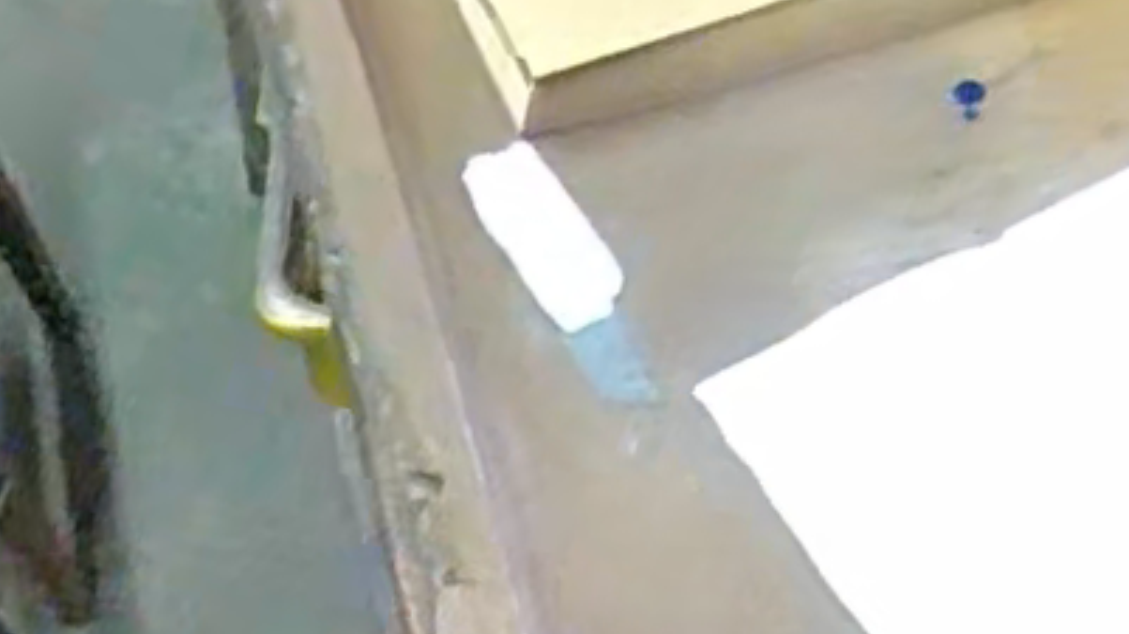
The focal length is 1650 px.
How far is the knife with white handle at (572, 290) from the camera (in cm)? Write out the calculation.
Opposite edges: (485, 152), (656, 398)
True span ≈ 9.5 cm
Apparent span = sqrt((656 - 485)^2 + (398 - 152)^2) = 300 px
Depth = focal length * true span / apparent span = 1650 * 9.5 / 300 = 52.2 cm
